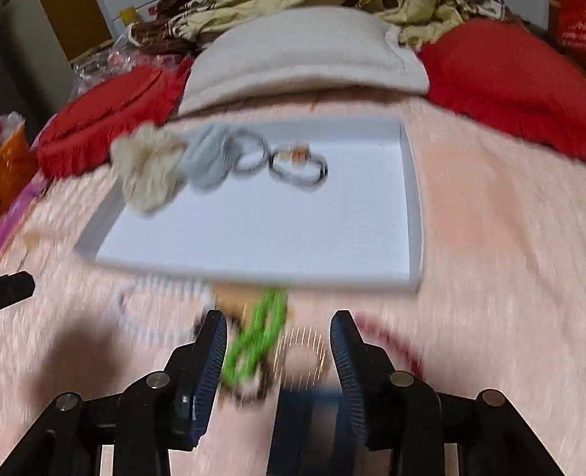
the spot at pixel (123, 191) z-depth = 0.333m.
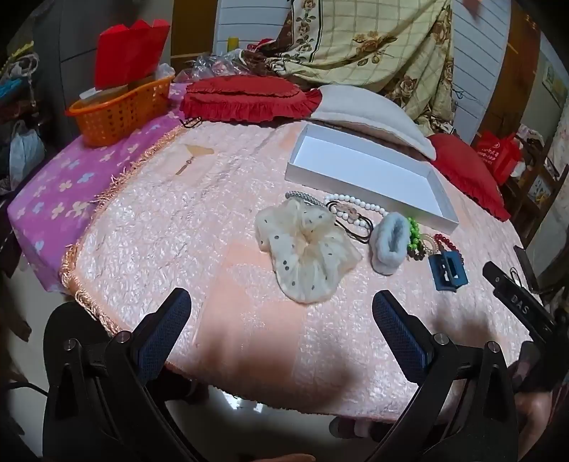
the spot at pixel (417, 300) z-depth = 0.235m.
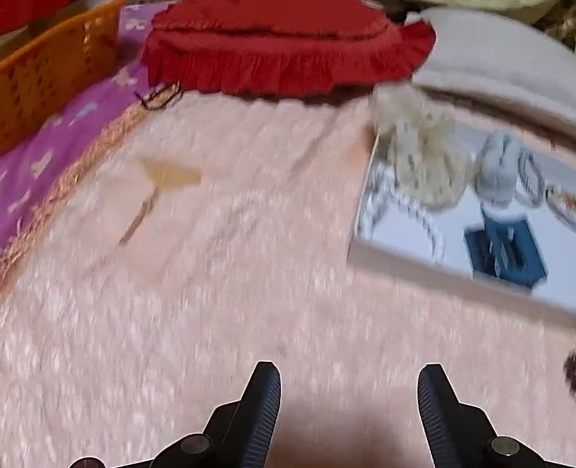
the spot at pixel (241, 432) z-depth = 0.080m.
